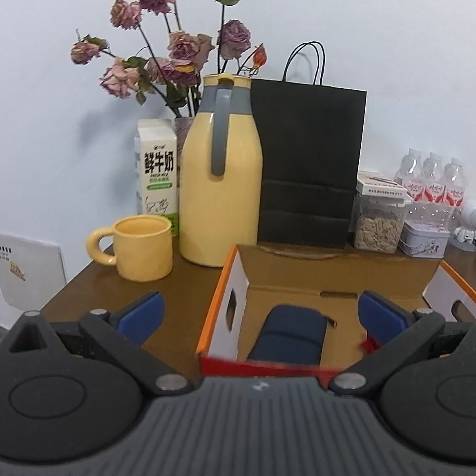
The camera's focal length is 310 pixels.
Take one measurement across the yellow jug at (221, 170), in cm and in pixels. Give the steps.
Real span ≈ 13.2 cm
Opposite edges: (181, 167), (261, 173)
Apparent span = √((261 − 181)² + (173 − 167)²) = 80 px
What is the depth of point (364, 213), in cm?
60.3
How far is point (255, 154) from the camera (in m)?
0.48
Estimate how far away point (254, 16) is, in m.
0.60
